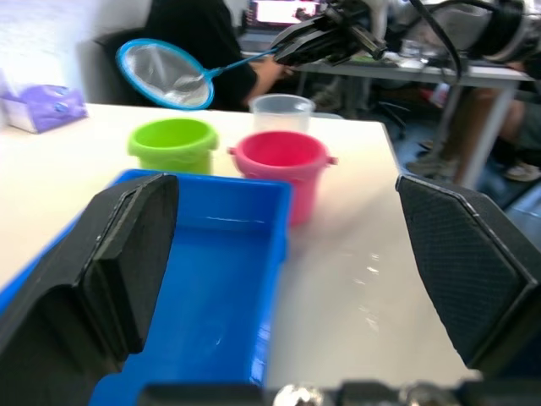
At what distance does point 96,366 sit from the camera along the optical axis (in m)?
0.06

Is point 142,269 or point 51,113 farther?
point 51,113

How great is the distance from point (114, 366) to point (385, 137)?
2.083ft

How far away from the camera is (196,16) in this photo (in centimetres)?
89.0

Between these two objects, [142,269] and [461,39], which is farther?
[461,39]

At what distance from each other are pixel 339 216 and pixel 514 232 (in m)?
0.38

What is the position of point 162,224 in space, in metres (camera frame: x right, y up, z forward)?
(-0.026, -0.006, 0.080)

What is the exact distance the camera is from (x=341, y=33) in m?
0.33

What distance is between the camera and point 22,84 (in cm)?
69.0

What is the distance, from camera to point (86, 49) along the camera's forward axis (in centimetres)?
84.0

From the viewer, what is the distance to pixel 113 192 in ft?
0.23

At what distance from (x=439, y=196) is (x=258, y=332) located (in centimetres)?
15.7

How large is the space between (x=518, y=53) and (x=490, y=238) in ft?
1.42

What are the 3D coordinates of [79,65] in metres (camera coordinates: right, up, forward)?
(-0.480, 0.344, 0.825)

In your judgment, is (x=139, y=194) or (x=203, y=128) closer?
(x=139, y=194)

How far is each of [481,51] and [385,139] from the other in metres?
0.25

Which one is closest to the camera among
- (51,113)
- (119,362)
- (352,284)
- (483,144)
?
(119,362)

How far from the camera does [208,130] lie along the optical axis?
438 millimetres

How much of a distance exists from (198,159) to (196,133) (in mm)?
67

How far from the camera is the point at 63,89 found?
67.0 centimetres

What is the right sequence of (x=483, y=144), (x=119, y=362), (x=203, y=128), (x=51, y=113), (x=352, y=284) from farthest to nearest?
(x=483, y=144), (x=51, y=113), (x=203, y=128), (x=352, y=284), (x=119, y=362)

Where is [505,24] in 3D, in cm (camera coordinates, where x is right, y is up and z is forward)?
(25.5, 19.1, 34.7)

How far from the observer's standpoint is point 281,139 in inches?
16.45
